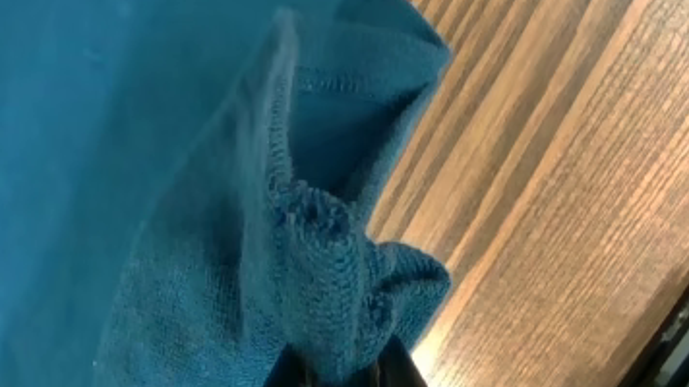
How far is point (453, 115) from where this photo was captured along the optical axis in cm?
27.4

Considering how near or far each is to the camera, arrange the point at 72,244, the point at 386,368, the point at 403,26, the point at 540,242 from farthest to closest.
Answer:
the point at 72,244 → the point at 540,242 → the point at 403,26 → the point at 386,368

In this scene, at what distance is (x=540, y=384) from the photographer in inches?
12.03

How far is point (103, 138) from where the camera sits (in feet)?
1.00

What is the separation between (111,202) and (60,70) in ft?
0.22

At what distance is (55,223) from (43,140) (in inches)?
1.70

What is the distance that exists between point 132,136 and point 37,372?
146 millimetres

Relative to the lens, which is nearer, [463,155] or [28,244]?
[463,155]

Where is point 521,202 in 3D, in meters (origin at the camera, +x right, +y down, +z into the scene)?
(0.079, 0.004, 0.281)

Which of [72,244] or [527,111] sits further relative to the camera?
[72,244]

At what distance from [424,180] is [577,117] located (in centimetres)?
7.2

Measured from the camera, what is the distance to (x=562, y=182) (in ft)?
0.91

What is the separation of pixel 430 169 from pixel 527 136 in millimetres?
45

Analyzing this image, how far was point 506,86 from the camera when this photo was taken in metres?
0.27

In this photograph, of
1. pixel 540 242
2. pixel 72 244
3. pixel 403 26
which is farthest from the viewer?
pixel 72 244

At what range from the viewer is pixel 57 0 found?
284 mm

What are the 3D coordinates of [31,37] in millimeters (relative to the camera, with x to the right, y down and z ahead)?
(-147, -74, 291)

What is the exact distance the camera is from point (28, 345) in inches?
13.57

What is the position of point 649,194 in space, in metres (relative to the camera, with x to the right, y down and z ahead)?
(0.133, 0.000, 0.272)

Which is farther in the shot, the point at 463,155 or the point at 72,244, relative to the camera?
the point at 72,244

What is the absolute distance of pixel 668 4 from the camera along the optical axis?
0.25 meters

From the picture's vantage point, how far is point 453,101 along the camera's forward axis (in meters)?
0.27

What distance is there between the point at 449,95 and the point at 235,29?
10.0 cm
